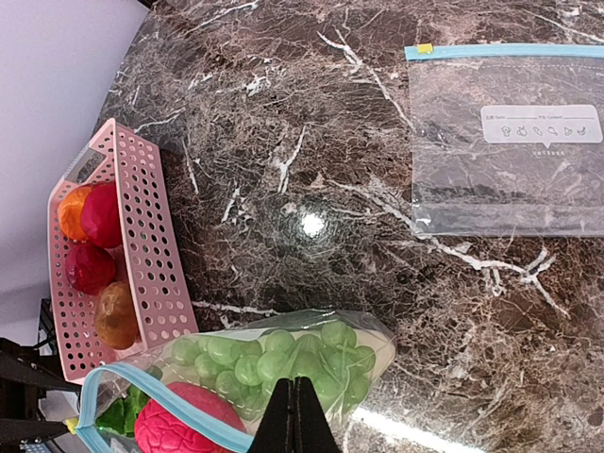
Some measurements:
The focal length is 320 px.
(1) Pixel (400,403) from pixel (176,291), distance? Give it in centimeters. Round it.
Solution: That's roughly 24 cm.
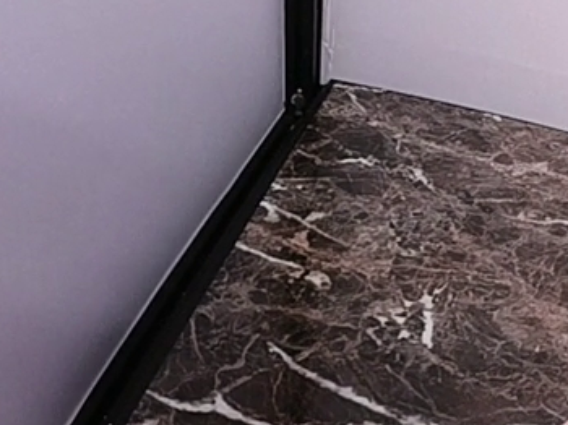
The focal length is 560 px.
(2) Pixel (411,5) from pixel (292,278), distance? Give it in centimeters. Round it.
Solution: That's roughly 30 cm.
